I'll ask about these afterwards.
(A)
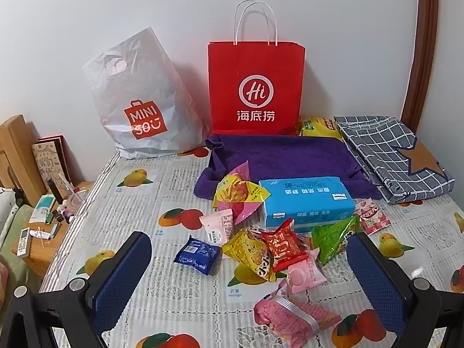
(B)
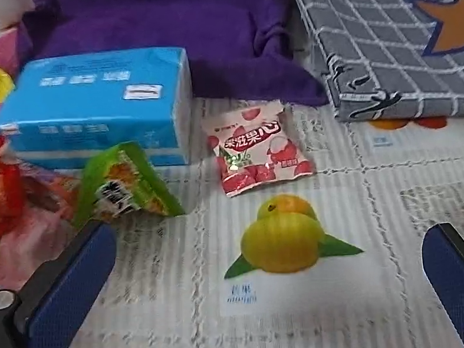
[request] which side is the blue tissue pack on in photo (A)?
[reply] right
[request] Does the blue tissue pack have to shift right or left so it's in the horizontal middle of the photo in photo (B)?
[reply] right
